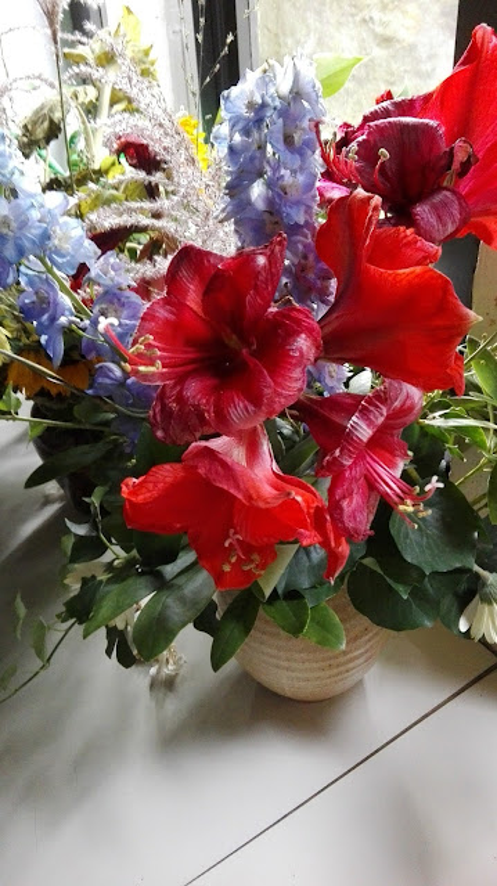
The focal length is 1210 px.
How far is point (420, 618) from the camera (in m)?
1.080
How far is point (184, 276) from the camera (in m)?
0.807
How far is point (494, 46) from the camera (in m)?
0.875
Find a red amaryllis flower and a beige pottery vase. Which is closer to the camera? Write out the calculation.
Red amaryllis flower: pixel (233, 507), depth ≈ 87.8 cm
Beige pottery vase: pixel (309, 658), depth ≈ 118.4 cm
Depths: 87.8 < 118.4
Closer: red amaryllis flower
